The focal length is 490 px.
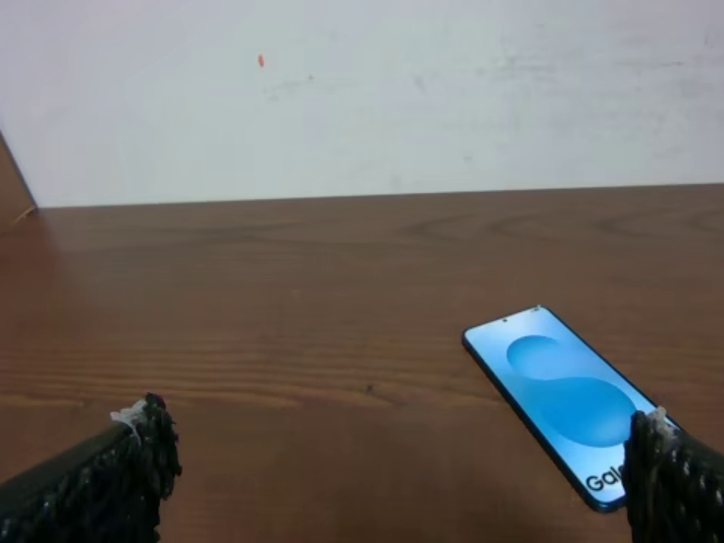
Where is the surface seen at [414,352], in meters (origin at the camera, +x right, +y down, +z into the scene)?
(0.039, 0.060, 0.362)

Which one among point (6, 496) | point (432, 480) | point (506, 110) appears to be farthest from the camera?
point (506, 110)

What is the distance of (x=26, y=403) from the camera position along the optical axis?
0.364 m

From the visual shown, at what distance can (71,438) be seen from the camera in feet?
1.083

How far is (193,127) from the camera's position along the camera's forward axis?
606 mm

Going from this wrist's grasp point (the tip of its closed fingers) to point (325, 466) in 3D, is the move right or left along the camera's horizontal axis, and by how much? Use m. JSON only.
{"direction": "left", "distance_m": 0.028}

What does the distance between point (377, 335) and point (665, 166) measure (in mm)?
427

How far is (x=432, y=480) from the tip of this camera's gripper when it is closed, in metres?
0.195

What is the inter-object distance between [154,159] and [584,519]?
606mm

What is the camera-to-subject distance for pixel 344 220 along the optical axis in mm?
569

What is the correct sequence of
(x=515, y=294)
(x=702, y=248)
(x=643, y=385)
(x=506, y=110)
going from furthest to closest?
(x=506, y=110) → (x=702, y=248) → (x=515, y=294) → (x=643, y=385)

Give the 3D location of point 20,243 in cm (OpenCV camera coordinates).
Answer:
(-40.0, -3.3, 60.8)

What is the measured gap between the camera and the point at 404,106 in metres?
0.560

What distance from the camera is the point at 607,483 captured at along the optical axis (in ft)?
0.801

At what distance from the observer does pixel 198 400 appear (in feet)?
1.137

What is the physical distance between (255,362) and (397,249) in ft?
0.625

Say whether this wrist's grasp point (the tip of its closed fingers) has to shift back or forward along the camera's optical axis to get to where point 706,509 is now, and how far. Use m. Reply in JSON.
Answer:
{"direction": "back", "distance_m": 0.024}

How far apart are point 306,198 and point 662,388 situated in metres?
0.459

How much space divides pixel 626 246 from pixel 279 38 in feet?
1.387

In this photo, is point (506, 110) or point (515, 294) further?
point (506, 110)

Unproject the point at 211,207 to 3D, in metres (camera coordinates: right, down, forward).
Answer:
(-0.190, -0.082, 0.645)

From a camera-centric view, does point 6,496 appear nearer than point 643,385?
Yes

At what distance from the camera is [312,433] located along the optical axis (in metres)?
0.309

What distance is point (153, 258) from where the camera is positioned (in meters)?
0.536

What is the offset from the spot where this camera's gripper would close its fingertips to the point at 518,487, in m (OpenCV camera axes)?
(0.077, 0.083, 0.162)

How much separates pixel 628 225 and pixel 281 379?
1.246 feet

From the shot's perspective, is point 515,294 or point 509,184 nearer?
point 515,294
